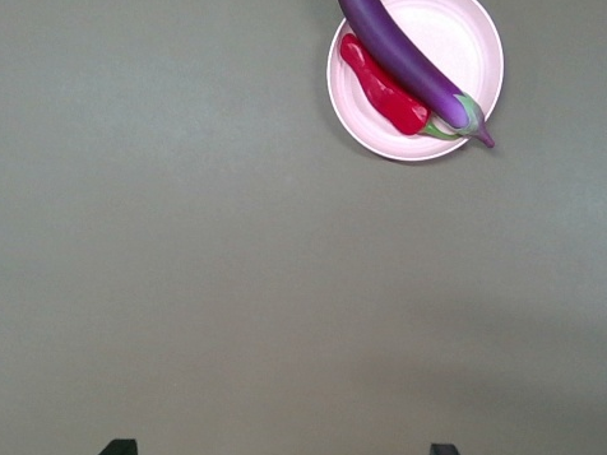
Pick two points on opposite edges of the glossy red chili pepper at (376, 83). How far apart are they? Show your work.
Actual size ≈ 14.7 cm
Endpoints: (339, 47), (431, 136)
Size in pixels = √((431 − 339)² + (136 − 47)²) = 128 px
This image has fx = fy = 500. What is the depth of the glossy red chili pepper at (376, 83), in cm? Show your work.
Depth = focal length × actual size / size in pixels = 500 × 14.7 / 128 = 57.4 cm
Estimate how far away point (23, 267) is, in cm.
64.6
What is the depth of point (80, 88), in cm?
60.7
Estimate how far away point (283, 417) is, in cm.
65.8
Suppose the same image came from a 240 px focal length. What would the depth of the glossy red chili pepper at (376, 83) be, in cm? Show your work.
Depth = focal length × actual size / size in pixels = 240 × 14.7 / 128 = 27.6 cm
